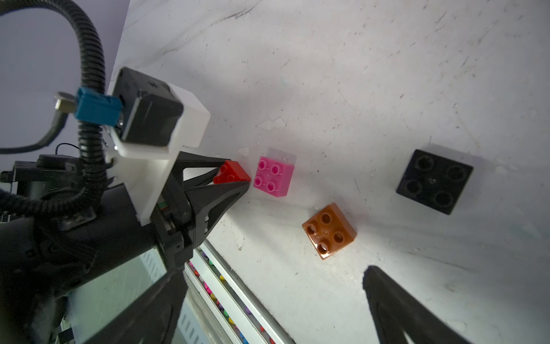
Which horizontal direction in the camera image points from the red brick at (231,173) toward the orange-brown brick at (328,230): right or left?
right
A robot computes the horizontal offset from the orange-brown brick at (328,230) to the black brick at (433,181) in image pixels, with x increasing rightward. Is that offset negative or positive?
positive
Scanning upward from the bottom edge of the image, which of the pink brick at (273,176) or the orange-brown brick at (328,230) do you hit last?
the pink brick
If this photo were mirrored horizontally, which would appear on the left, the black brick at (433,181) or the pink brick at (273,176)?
the black brick
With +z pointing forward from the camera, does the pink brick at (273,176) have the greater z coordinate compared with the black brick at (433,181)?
yes
